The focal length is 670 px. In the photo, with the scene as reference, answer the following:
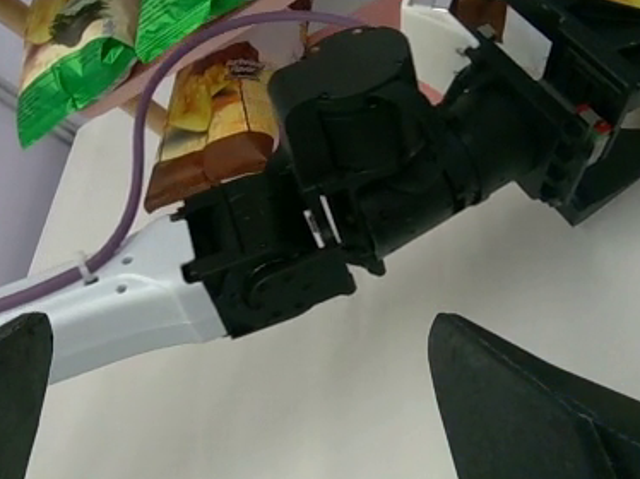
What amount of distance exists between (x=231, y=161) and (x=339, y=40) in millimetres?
317

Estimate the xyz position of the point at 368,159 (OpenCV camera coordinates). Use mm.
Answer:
(23, -38, 330)

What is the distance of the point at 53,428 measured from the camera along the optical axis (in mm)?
750

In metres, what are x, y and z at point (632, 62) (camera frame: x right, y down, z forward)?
(0.150, -0.086, 0.341)

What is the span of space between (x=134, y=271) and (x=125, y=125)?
0.723 metres

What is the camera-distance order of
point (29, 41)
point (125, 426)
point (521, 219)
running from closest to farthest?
point (521, 219)
point (29, 41)
point (125, 426)

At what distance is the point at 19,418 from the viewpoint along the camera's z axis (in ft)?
0.408

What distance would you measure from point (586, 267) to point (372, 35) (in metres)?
0.221

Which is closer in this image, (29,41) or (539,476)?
(539,476)

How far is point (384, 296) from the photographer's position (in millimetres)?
537

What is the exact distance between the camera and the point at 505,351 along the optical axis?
0.120 m

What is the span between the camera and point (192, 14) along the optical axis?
47.4 centimetres

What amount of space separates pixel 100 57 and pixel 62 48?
4.9 cm

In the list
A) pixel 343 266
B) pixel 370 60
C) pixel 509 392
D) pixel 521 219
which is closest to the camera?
pixel 509 392

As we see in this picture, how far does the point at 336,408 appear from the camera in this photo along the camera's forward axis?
1.687 feet

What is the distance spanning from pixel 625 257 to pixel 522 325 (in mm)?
74

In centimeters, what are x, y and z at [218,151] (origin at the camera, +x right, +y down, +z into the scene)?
(-9.8, -8.4, 63.6)

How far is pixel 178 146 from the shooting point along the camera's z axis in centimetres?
67.3

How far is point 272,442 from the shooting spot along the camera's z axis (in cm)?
53.6

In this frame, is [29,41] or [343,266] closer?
[343,266]

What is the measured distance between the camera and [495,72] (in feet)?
1.219

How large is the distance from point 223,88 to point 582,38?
38.0 cm
